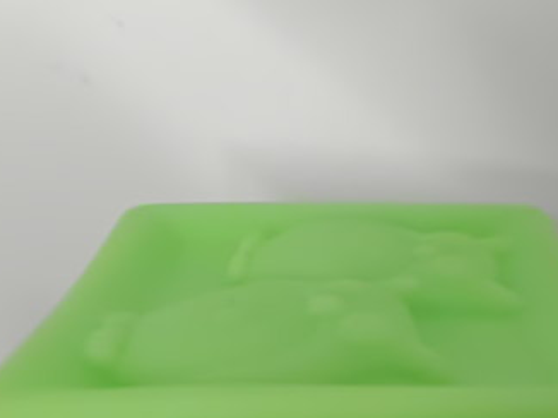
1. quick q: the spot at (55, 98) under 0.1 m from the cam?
no
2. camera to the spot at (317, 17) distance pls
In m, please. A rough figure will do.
Roughly 0.14 m from the viewpoint.
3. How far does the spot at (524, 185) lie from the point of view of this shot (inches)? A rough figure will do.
The camera is 6 in from the spot at (524, 185).
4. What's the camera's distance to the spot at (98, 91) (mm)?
Around 147 mm.
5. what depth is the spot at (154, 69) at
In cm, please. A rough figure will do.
I'd say 15 cm.
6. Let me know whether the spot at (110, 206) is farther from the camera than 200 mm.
no
